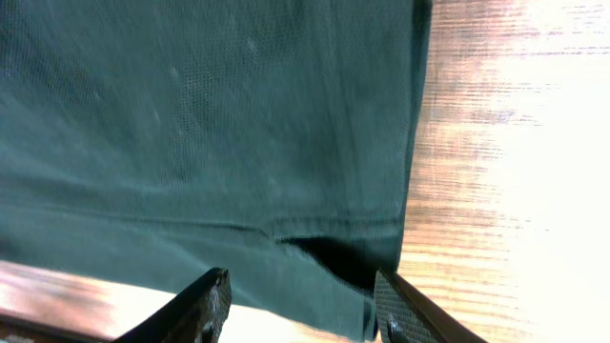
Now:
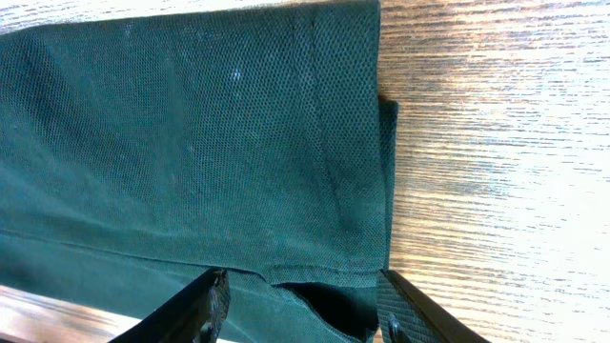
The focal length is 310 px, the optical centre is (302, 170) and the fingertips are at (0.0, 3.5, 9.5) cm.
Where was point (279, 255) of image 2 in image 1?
[282, 206]
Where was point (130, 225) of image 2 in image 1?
[114, 181]
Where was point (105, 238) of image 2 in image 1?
[89, 199]
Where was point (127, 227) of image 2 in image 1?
[112, 183]
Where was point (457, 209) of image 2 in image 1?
[486, 142]
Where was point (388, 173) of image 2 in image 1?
[416, 86]
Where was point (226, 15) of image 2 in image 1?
out of view
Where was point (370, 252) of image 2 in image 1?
[386, 197]
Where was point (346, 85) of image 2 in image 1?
out of view
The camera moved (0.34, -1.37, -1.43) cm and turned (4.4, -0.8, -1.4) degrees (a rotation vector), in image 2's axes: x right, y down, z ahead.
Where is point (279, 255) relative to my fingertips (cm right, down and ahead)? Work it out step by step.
Match in image 1: (282, 206)
Lens distortion: small
With the camera's turn undone = (282, 206) rotated by (-4.4, 0.8, 1.4) degrees = (285, 230)
Parallax in y = 230 − 255 = -25 px
Pixels from centre = 230 − 170 = 60 px
Depth = (focal length × move down − pixels from centre × move ahead) ÷ parallax = (310 × (-1.37) − 60 × (-1.43)) ÷ (-25) = (-424.7 − (-85.8)) ÷ (-25) = -338.9 ÷ (-25) = 13.6 cm
Right of the camera = (x − centre x) × depth ÷ focal length = (279 − 302) × 13.6 ÷ 310 = -1.0 cm
Down from the camera = (y − centre y) × depth ÷ focal length = (255 − 170) × 13.6 ÷ 310 = 3.7 cm
From the fingertips = (right, down, depth) − fingertips = (-1.0, 3.7, 13.6) − (0.0, 3.5, 9.5) = (-1.0, 0.2, 4.1) cm
Would the fingertips close on that exact spot? no
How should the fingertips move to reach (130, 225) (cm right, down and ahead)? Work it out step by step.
Match in image 1: (114, 181)
Lens distortion: small
With the camera's turn undone = (114, 181) rotated by (-4.4, 0.8, 1.4) degrees = (118, 200)
Parallax in y = 200 − 225 = -25 px
Pixels from centre = 200 − 170 = 30 px
Depth = (focal length × move down − pixels from centre × move ahead) ÷ parallax = (310 × (-1.37) − 30 × (-1.43)) ÷ (-25) = (-424.7 − (-42.9)) ÷ (-25) = -381.8 ÷ (-25) = 15.3 cm
Right of the camera = (x − centre x) × depth ÷ focal length = (130 − 302) × 15.3 ÷ 310 = -8.5 cm
Down from the camera = (y − centre y) × depth ÷ focal length = (225 − 170) × 15.3 ÷ 310 = 2.7 cm
From the fingertips = (right, down, depth) − fingertips = (-8.5, 2.7, 15.3) − (0.0, 3.5, 9.5) = (-8.5, -0.8, 5.8) cm
Would the fingertips close on that exact spot? no
